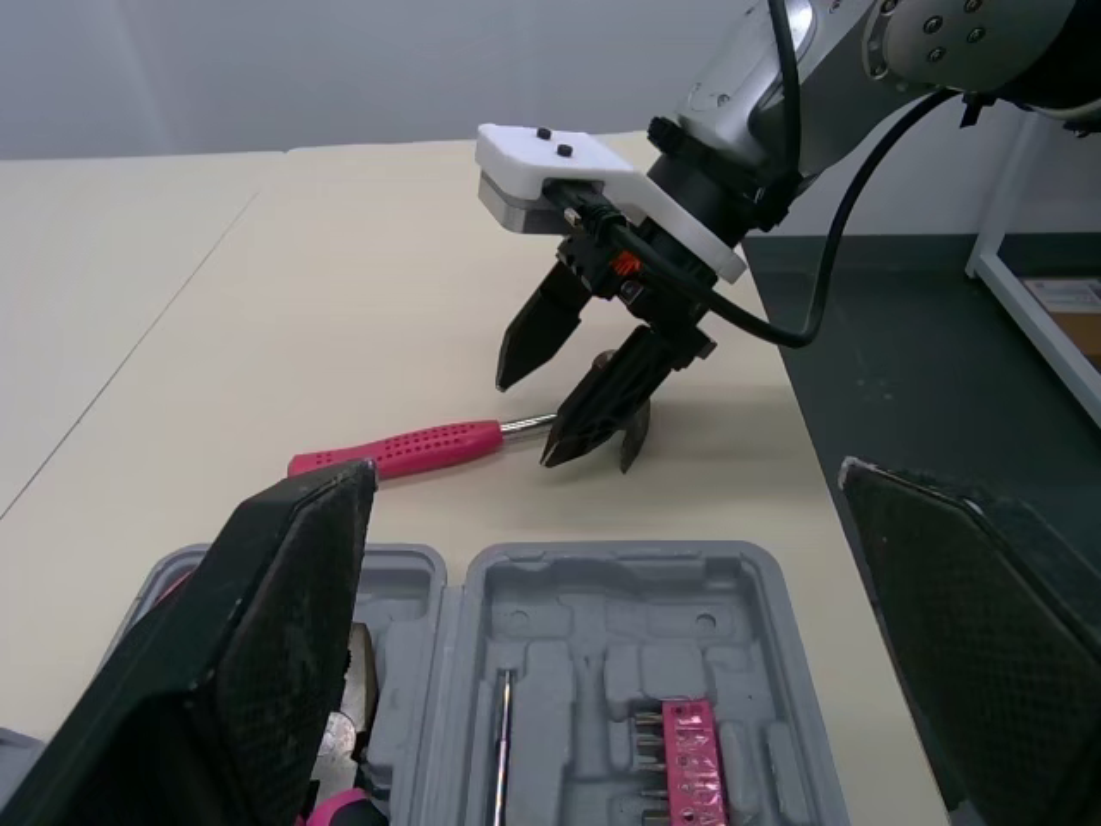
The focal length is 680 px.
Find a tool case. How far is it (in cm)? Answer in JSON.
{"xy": [609, 628], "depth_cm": 25.6}
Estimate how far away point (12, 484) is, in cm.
33.7
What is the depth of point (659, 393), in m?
0.362
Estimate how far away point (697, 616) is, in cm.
25.8
